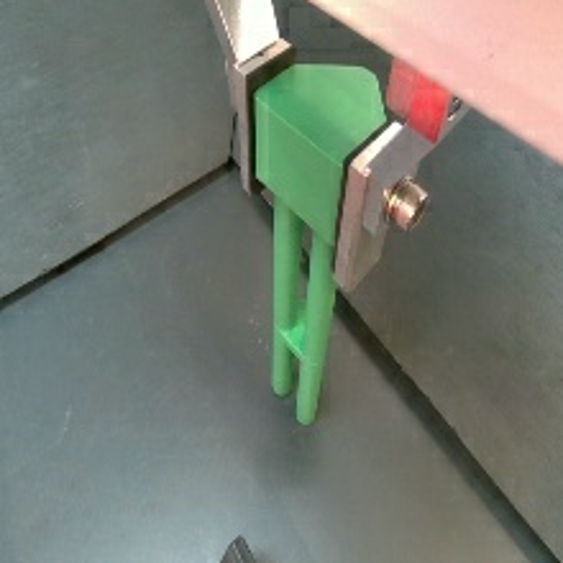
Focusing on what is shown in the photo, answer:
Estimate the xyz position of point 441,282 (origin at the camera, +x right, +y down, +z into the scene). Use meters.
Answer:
(0.092, 0.001, 0.229)

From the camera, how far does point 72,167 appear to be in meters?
0.292

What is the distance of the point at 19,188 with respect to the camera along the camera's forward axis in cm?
27.8

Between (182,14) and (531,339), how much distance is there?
298 mm

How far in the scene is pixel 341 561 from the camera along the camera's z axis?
198 millimetres

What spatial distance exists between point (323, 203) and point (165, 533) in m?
0.160

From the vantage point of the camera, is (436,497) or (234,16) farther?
(436,497)

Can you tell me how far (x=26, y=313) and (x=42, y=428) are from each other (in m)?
0.074

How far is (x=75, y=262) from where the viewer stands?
301 millimetres

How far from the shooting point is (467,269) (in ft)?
0.728

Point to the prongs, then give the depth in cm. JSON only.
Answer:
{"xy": [316, 316], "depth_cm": 16.9}

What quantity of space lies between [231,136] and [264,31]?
21.7 centimetres

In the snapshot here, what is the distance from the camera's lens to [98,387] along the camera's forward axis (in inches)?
9.82

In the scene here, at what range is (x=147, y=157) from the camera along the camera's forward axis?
1.032ft

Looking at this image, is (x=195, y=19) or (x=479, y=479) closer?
(x=479, y=479)

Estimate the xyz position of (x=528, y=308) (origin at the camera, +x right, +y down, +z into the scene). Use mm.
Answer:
(126, 10, 203)

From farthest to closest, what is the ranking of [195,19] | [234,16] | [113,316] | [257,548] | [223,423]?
[195,19], [113,316], [223,423], [257,548], [234,16]

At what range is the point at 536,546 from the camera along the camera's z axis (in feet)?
0.651
